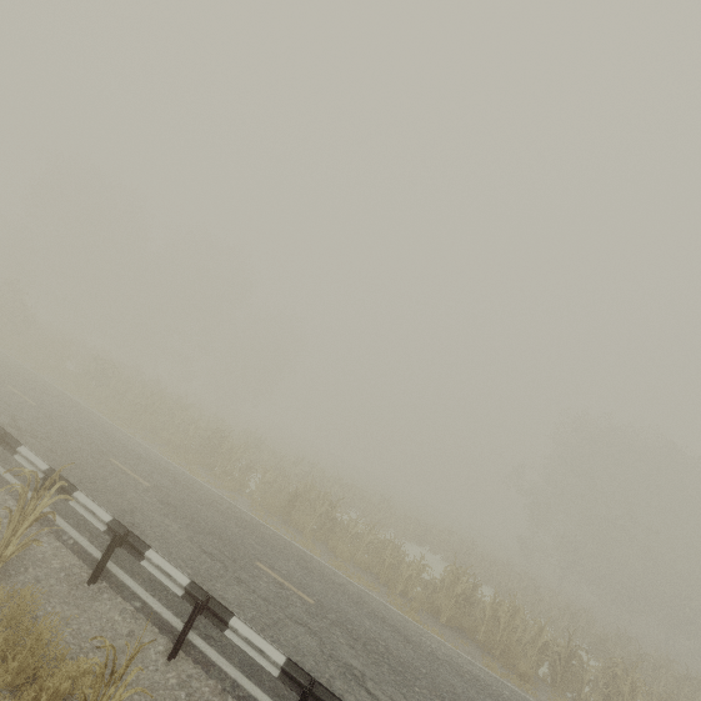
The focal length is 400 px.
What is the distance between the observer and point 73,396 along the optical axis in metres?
18.9

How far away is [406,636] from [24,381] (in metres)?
17.0

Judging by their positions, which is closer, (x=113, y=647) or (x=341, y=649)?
(x=113, y=647)

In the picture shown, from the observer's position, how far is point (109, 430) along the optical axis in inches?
608

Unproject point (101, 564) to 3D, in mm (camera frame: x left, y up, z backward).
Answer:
(4198, -3610, -6606)

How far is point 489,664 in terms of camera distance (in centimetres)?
1193

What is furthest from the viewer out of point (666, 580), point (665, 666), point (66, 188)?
point (66, 188)

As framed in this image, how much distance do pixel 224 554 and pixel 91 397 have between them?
15.5 metres

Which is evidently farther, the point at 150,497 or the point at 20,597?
the point at 150,497

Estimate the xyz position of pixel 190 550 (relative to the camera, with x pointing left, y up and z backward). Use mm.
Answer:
(3657, -4570, -8963)

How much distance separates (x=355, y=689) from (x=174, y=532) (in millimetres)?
5222

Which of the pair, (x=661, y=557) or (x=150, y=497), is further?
(x=661, y=557)

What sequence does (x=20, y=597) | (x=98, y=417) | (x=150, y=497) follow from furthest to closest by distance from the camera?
(x=98, y=417), (x=150, y=497), (x=20, y=597)

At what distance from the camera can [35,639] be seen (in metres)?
4.46

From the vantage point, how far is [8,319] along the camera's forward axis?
25044 mm

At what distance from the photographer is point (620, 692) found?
1216 cm
